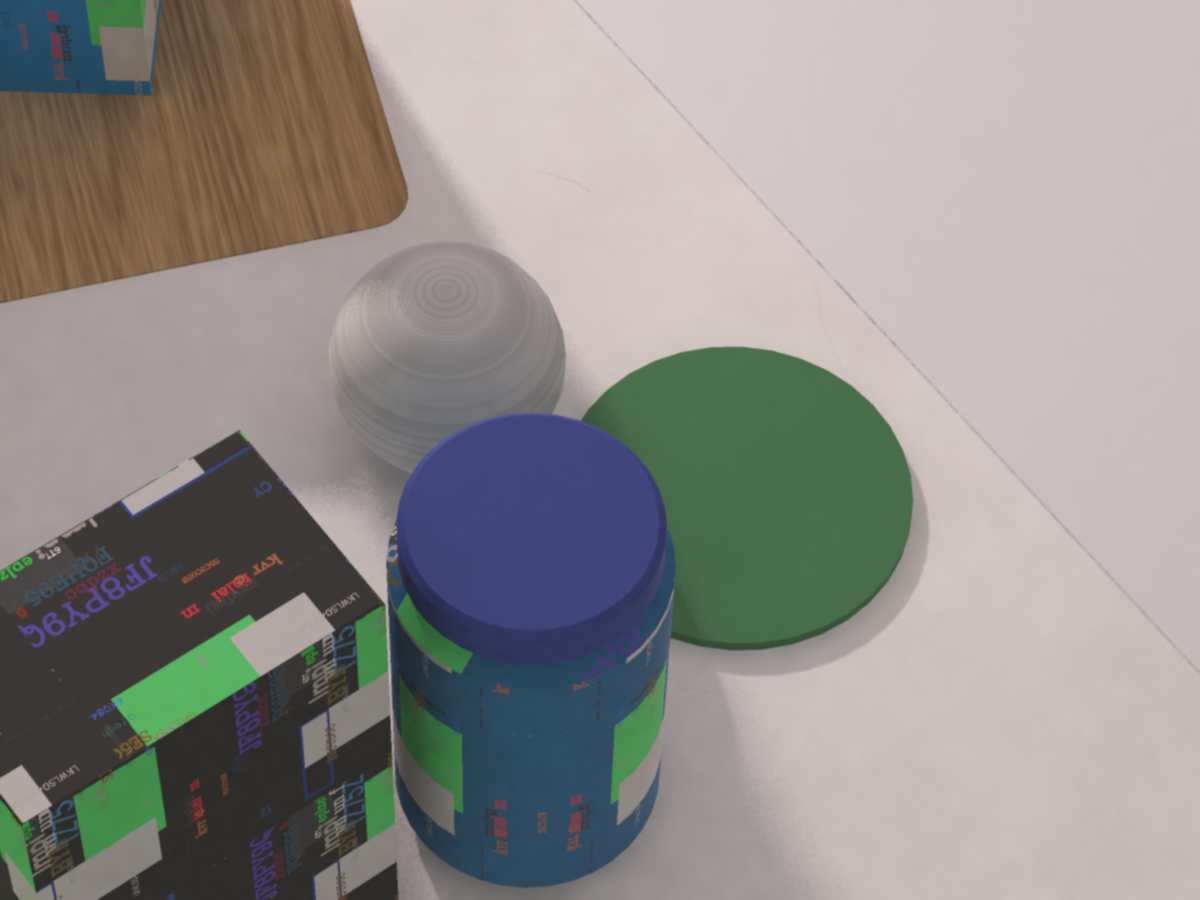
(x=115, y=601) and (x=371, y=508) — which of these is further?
(x=371, y=508)

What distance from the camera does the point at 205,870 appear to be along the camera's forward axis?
0.915 metres

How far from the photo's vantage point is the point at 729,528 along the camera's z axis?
1.084m

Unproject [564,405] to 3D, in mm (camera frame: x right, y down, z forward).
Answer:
(-10, -13, 1110)

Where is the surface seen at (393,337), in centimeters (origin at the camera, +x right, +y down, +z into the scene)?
(-5.6, -3.1, 104.8)

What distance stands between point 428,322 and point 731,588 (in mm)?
115

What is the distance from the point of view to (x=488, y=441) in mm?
945

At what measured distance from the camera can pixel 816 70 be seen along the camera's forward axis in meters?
2.254

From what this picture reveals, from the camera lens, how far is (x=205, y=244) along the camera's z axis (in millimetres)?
1138

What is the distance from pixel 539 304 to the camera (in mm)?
1064

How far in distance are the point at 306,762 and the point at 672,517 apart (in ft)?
0.676

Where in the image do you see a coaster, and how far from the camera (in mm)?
(764, 491), 1091 mm

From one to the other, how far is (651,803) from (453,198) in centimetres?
21.9

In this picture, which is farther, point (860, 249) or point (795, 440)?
point (860, 249)

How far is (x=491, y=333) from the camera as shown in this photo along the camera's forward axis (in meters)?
1.048

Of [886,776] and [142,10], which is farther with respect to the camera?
[142,10]

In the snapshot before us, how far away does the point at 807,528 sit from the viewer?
108.4cm

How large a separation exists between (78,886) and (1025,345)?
4.358ft
